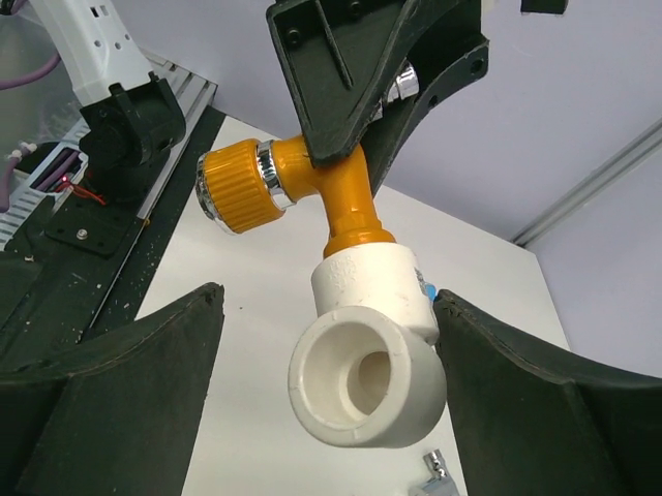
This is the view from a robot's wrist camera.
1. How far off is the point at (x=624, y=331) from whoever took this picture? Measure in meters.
0.651 meters
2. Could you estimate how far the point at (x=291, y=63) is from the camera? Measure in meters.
0.173 meters
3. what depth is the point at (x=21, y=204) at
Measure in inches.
16.7 inches
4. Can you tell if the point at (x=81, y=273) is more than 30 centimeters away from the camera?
yes
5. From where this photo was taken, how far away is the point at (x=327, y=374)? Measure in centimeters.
10.5 centimeters
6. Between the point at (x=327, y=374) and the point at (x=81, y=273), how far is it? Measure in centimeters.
39.7 centimeters
